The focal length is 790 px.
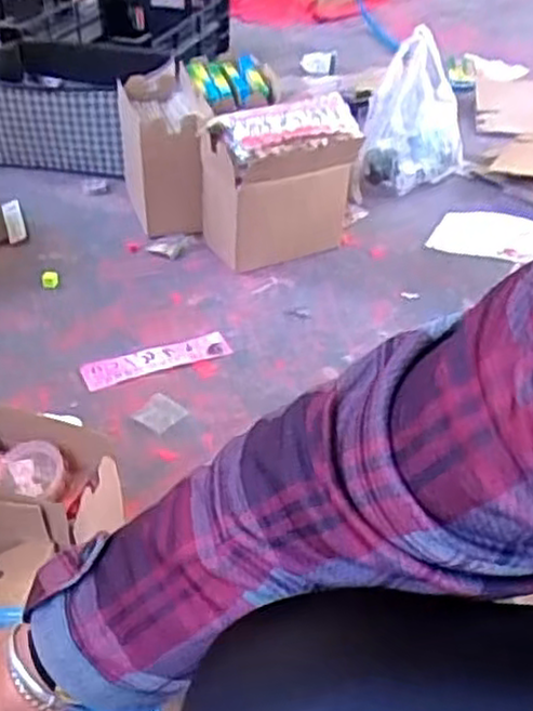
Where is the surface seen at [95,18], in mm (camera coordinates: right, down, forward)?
(-556, -1074, 2610)

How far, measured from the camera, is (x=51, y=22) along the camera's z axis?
2.418m

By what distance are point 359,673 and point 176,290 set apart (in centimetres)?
114.6

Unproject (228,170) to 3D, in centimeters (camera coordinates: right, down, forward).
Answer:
(-6.8, -31.1, 137.7)

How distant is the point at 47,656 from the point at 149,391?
761 millimetres

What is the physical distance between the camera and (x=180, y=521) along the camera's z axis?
382 millimetres

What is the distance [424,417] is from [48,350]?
1014 millimetres

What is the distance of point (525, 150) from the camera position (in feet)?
5.995

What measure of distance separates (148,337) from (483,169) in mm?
916

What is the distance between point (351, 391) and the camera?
1.074 ft

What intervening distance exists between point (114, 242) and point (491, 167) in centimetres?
83.2

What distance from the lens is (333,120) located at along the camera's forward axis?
1.386 m

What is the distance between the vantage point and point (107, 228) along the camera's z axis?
1.630 meters

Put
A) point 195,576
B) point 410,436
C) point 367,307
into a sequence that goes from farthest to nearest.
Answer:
point 367,307 > point 195,576 > point 410,436

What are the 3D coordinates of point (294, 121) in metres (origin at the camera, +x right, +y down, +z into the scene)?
(0.042, -0.384, 1.370)

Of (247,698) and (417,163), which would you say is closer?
(247,698)

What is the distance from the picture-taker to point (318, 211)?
1545mm

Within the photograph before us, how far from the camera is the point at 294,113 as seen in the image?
4.499ft

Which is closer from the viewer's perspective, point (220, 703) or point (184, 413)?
point (220, 703)

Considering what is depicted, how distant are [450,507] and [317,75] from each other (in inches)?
90.56

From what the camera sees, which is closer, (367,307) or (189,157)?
(367,307)

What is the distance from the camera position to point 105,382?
3.876 ft

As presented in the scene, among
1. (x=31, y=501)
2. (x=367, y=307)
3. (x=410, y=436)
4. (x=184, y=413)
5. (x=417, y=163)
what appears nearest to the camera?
(x=410, y=436)
